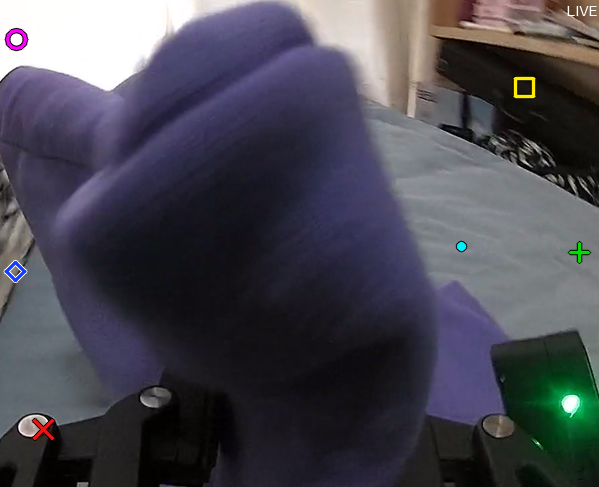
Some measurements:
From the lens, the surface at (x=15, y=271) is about 43.2 centimeters away.
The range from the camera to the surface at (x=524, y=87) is 123.5 centimeters.
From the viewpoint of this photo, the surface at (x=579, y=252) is 54.6 centimeters away.
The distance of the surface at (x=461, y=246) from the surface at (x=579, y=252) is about 21.5 centimeters.
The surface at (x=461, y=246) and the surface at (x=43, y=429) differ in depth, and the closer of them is the surface at (x=43, y=429).
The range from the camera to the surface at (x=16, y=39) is 115.7 centimeters.
